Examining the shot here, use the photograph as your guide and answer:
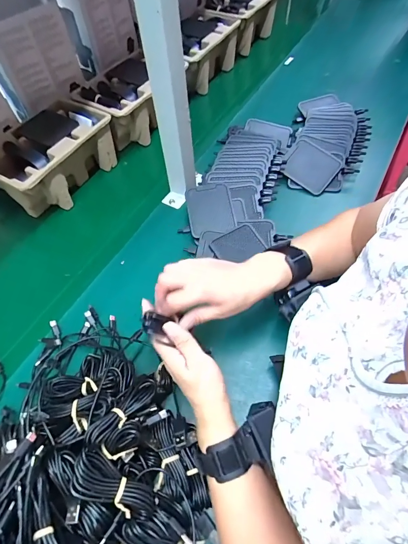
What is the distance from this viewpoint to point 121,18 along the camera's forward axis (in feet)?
2.425

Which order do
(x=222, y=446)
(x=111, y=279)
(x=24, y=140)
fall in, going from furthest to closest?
(x=24, y=140) → (x=111, y=279) → (x=222, y=446)

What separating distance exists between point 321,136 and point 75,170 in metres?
0.486

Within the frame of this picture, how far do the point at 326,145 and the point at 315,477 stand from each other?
0.566 m

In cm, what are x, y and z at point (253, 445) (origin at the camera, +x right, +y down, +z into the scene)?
(5.2, 18.1, 33.4)

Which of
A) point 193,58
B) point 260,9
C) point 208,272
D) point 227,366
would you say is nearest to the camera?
point 208,272

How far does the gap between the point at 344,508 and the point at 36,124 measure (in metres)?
0.708

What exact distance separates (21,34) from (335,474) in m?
0.804

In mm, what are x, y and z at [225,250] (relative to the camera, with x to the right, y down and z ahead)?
(35, -35, 524)

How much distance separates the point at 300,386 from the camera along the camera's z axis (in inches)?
11.26

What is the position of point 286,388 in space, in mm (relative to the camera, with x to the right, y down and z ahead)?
(79, 111, 303)

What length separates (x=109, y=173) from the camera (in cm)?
67.5

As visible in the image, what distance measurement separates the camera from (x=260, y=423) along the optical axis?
1.083 feet

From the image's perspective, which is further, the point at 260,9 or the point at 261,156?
the point at 260,9

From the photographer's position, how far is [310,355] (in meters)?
0.291

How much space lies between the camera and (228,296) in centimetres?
36.3

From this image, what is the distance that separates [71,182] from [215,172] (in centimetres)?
28.7

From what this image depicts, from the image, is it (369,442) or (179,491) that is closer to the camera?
(369,442)

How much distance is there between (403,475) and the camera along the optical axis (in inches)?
6.97

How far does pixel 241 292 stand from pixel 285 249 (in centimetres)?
8.5

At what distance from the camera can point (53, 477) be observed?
311mm

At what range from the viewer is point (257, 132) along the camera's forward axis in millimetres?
653
